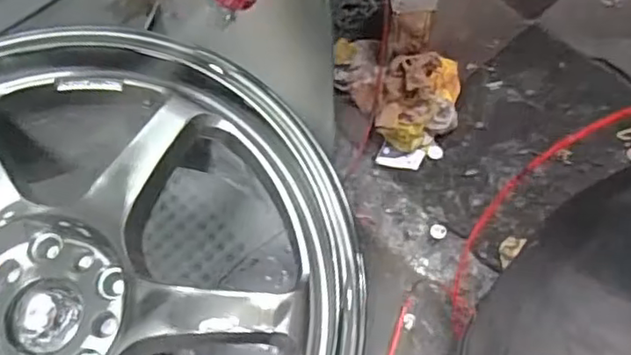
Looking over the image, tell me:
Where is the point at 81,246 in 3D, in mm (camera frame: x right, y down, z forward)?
(-193, 57, 515)

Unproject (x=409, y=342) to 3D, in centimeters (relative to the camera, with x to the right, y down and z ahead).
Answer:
(21.5, 37.9, 143.3)

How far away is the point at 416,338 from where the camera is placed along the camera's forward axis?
143.8 cm

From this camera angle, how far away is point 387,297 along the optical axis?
148.7 centimetres

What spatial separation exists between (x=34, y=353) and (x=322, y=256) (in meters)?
0.244

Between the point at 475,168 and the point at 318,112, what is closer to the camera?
the point at 318,112

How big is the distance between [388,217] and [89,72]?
110.0cm

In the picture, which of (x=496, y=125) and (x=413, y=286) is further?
(x=496, y=125)

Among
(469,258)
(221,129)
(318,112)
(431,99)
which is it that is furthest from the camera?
(431,99)

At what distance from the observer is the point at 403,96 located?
5.480 feet

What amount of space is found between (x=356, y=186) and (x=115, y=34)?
110.1 centimetres

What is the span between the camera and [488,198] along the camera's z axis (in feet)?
5.153

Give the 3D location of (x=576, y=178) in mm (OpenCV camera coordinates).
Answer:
(660, 3, 1579)

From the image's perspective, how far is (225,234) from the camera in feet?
5.191

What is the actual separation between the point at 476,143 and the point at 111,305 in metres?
1.305

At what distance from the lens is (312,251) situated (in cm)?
47.7

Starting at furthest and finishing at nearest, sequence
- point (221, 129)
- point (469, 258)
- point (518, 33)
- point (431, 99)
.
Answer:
point (518, 33), point (431, 99), point (469, 258), point (221, 129)

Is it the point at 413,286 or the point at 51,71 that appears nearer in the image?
the point at 51,71

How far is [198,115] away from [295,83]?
0.812 m

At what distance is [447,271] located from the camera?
4.915ft

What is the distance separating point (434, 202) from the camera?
1576mm

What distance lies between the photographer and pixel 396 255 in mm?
1540

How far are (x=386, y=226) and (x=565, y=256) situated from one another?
3.952 ft
